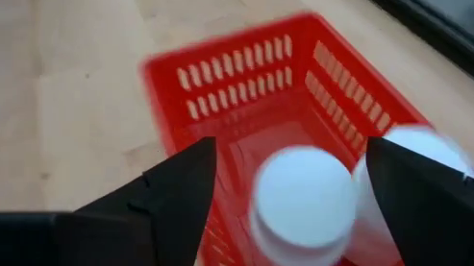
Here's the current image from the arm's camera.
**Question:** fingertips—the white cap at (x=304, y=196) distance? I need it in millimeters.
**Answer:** 18

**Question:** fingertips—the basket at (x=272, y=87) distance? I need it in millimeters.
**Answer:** 108

